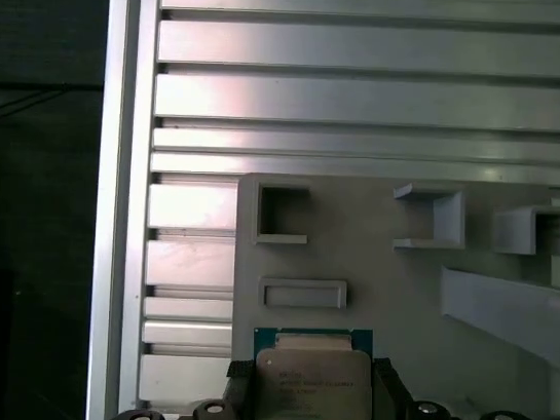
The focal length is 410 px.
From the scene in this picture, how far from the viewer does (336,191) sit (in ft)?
0.924

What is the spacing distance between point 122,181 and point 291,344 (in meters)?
0.195

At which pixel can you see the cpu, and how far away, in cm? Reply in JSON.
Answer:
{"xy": [305, 389], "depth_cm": 14.8}

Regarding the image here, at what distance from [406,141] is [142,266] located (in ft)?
0.679

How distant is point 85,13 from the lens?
1.189 m

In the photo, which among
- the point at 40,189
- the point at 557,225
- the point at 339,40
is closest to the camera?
the point at 557,225

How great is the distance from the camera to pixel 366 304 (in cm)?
27.5

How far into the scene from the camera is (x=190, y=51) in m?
0.297

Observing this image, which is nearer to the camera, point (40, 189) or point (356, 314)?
point (356, 314)

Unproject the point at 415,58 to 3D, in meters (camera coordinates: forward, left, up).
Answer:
(0.293, -0.098, 0.110)

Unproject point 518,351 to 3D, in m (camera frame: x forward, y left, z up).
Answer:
(0.272, -0.163, -0.097)

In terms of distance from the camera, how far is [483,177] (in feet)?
0.940

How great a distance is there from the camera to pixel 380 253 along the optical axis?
0.910 ft

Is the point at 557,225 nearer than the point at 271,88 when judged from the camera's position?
Yes

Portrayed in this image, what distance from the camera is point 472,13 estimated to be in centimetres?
29.4

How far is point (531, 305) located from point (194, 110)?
9.33 inches

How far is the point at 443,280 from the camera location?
274mm
